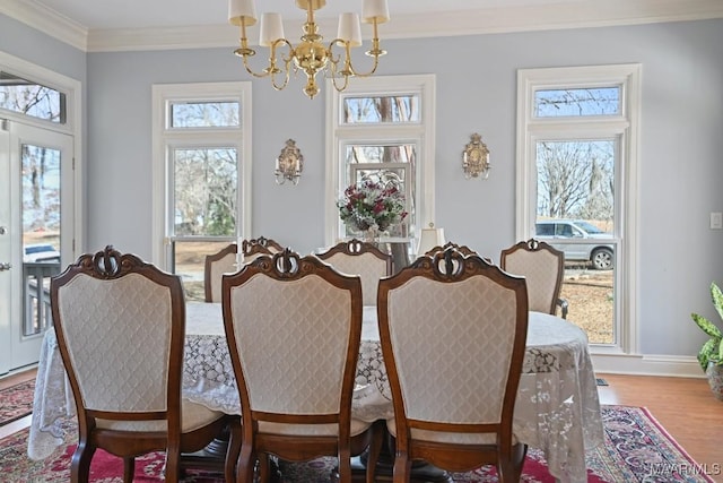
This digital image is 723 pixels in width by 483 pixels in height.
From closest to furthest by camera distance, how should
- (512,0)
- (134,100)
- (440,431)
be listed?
(440,431)
(512,0)
(134,100)

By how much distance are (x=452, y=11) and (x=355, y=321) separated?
3.46 meters

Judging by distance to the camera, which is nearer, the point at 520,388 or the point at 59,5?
the point at 520,388

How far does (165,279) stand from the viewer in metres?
1.88

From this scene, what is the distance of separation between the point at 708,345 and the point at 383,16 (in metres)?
3.07

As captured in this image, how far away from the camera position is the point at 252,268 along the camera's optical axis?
184cm

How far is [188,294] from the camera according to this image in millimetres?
4992

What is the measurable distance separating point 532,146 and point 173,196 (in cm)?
322

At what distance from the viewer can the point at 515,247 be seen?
147 inches

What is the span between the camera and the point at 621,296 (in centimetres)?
435

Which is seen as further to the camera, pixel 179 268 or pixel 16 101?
pixel 179 268

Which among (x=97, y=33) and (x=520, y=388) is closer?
(x=520, y=388)

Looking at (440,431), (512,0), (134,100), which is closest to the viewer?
(440,431)

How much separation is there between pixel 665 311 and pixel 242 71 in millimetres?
4054

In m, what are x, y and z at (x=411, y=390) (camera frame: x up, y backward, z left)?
(-0.51, -1.84, -0.17)

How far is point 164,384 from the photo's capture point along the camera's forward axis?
6.37 ft

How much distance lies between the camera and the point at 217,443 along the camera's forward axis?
8.43ft

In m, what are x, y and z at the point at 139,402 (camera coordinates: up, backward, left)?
(-0.58, -1.96, 0.80)

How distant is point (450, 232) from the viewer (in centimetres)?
454

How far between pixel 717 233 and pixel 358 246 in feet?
9.37

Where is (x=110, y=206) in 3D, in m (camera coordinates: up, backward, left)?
(0.32, -5.01, 2.33)

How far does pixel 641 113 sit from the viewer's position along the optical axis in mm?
4246

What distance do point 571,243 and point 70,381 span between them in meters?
3.77
